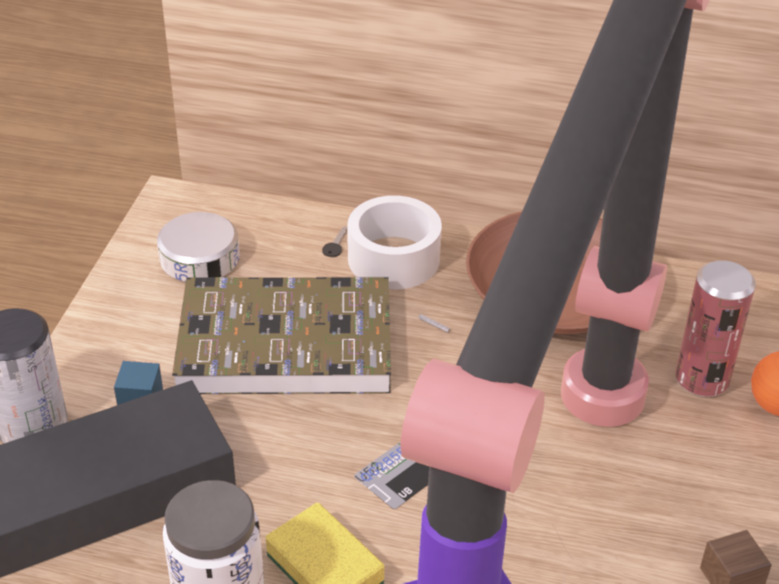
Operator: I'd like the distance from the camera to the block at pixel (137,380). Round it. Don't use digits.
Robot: one hundred twenty-three centimetres
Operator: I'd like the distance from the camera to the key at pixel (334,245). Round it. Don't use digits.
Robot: one hundred forty-four centimetres
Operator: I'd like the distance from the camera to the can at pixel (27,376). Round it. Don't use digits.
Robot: one hundred sixteen centimetres
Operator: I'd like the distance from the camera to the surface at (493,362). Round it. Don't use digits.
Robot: seventy-six centimetres
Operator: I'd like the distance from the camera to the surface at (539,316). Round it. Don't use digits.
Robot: seventy-seven centimetres
